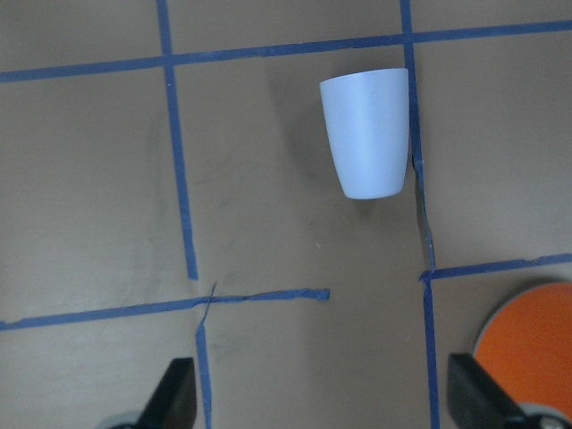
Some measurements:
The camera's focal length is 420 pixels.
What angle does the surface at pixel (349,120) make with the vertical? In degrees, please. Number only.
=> 54
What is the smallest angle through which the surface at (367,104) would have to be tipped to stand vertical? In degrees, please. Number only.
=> 75
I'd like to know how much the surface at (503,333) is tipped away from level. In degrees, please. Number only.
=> 2
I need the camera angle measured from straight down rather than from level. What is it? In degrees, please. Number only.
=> 6
